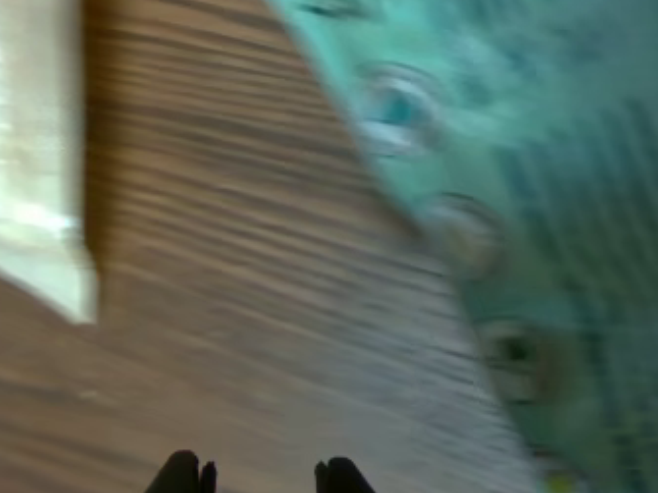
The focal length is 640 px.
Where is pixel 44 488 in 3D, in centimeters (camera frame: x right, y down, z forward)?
(-9.6, 8.1, 20.6)

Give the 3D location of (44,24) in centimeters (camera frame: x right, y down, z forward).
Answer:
(-5.0, -3.9, 10.9)

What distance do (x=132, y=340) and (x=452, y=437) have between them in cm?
8.1

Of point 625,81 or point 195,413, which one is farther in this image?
point 195,413

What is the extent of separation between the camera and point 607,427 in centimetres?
11.7

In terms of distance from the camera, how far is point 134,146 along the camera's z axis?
13.4 centimetres

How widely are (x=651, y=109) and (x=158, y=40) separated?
86 mm

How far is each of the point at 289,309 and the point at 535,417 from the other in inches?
2.07

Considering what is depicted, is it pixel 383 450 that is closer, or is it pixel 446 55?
pixel 446 55

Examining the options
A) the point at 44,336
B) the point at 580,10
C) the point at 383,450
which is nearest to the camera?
the point at 580,10

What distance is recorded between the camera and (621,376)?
0.11 m

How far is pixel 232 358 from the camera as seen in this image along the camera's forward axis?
0.487ft

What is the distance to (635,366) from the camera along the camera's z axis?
4.34 inches

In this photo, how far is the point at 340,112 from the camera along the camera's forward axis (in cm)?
11.4

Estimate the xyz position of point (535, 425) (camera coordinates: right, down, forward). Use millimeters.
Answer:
(39, 34, 124)

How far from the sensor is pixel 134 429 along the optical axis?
0.17 metres

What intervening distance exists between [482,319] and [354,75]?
49 mm

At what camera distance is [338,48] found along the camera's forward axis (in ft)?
0.35

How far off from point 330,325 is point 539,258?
4.5 cm

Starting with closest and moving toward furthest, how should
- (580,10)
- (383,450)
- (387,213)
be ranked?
(580,10) → (387,213) → (383,450)

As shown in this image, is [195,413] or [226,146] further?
[195,413]

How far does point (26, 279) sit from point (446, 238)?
0.11 m

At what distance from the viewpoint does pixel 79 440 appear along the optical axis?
0.19 meters
